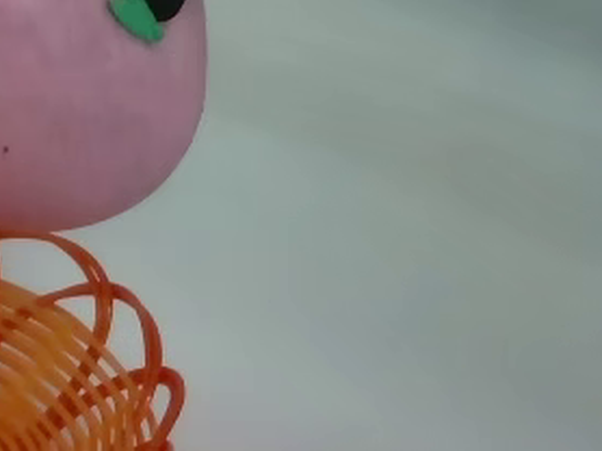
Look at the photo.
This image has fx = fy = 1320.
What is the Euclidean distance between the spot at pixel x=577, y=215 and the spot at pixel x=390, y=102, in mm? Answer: 90 millimetres
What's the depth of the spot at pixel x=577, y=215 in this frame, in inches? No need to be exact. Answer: 18 inches
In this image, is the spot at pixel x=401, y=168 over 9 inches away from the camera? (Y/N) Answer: Y
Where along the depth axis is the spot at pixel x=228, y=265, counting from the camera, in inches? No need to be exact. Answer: 15 inches
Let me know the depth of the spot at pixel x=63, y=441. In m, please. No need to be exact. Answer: 0.28 metres
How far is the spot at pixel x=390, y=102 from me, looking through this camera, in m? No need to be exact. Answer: 0.51 metres
